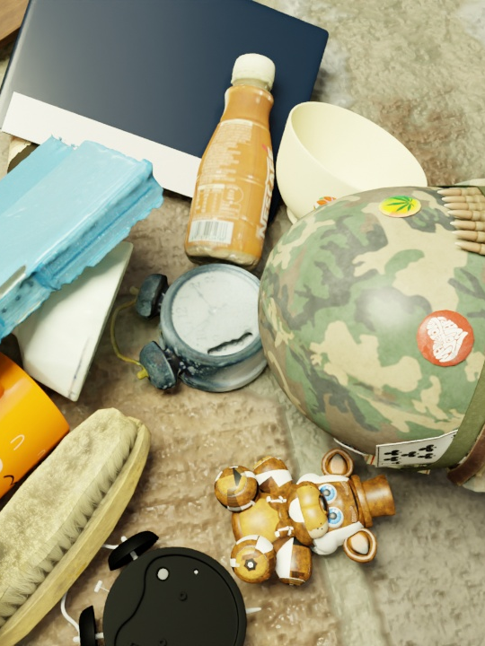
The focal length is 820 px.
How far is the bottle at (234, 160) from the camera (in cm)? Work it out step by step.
Edge pixels: (258, 53), (221, 259)
Physical size ≈ 16.1 cm
Size in pixels = √((258 - 221)² + (259 - 53)²) = 209 px
Distance from the camera = focal length · physical size / size in pixels = 820 · 16.1 / 209 = 63.2 cm
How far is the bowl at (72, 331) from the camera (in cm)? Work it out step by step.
Edge pixels: (123, 241), (65, 397)
Physical size ≈ 11.5 cm
Size in pixels = √((123 - 65)² + (397 - 241)²) = 166 px
Distance from the camera = focal length · physical size / size in pixels = 820 · 11.5 / 166 = 56.8 cm
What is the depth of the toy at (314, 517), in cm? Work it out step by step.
Edge pixels: (216, 499), (393, 499)
Physical size ≈ 11.8 cm
Size in pixels = 393 - 216 = 177 px
Distance from the camera = focal length · physical size / size in pixels = 820 · 11.8 / 177 = 54.7 cm
